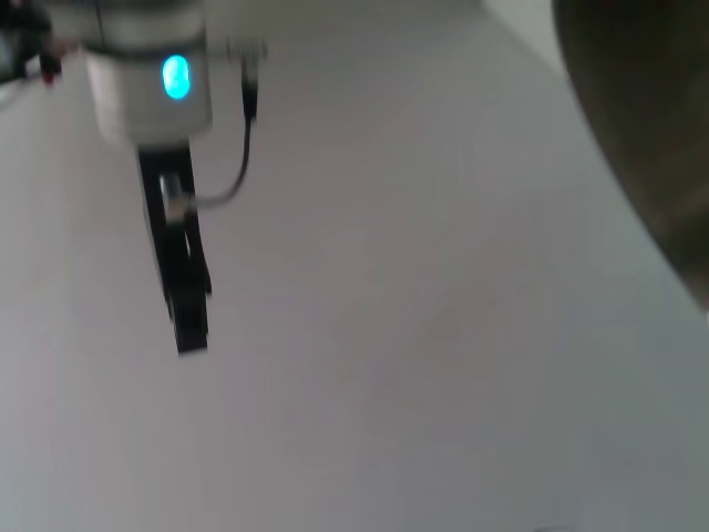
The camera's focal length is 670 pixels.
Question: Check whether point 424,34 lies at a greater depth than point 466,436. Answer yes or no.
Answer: yes

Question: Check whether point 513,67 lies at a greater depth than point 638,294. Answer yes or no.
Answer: yes

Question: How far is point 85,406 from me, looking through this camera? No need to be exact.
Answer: ~50 cm

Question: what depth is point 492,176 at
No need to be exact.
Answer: ~57 cm

